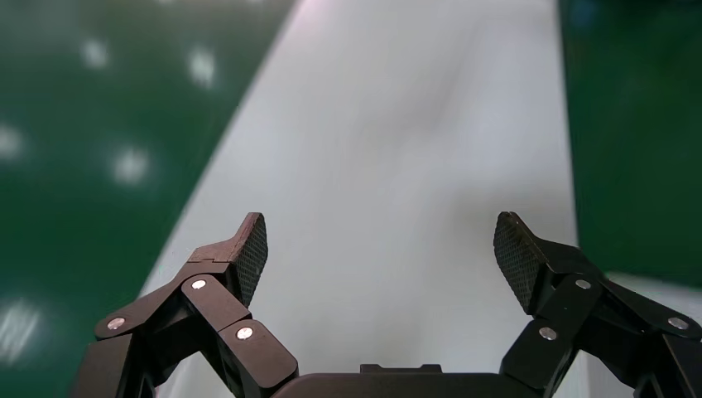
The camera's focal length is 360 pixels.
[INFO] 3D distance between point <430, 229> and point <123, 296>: 39 cm
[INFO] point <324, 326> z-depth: 42 cm
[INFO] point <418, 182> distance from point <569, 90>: 32 cm
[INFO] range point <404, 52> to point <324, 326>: 48 cm
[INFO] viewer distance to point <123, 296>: 42 cm
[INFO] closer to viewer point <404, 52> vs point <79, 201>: point <79, 201>
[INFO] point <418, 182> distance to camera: 51 cm
